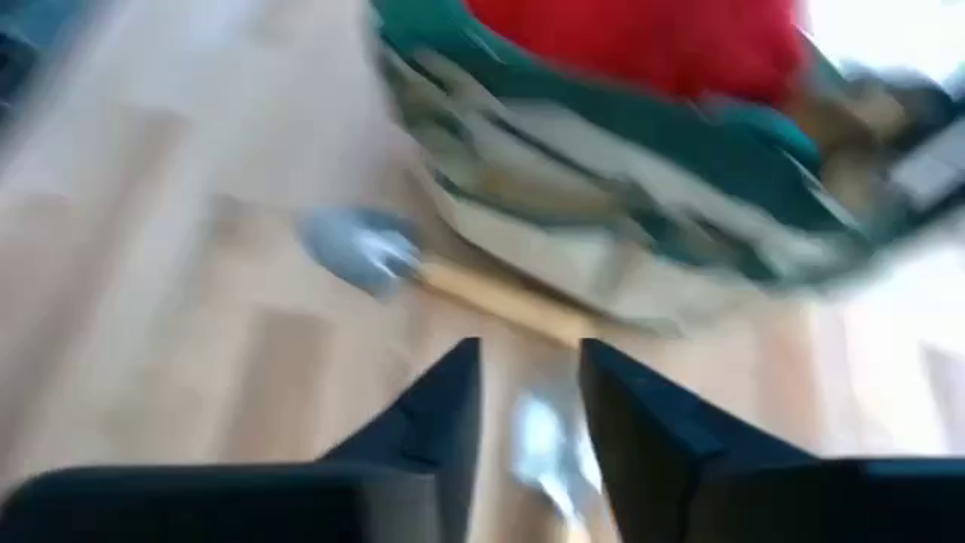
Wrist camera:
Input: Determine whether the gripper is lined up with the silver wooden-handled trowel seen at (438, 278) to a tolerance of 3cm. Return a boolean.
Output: False
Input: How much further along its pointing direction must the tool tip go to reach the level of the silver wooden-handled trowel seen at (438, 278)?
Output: 15.1cm.
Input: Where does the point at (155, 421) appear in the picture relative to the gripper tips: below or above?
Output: Below.
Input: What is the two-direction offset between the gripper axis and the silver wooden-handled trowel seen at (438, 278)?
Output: 4.0cm left and 4.2cm down.
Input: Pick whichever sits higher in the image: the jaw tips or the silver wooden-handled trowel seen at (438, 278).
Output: The silver wooden-handled trowel seen at (438, 278).
